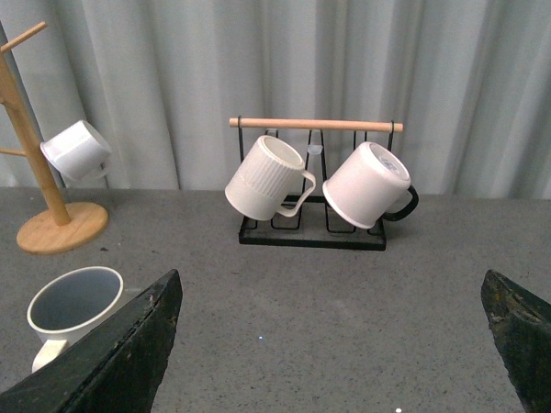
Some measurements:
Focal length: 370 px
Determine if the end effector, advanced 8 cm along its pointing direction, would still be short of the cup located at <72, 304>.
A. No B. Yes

B

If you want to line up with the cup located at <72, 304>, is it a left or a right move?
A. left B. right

A

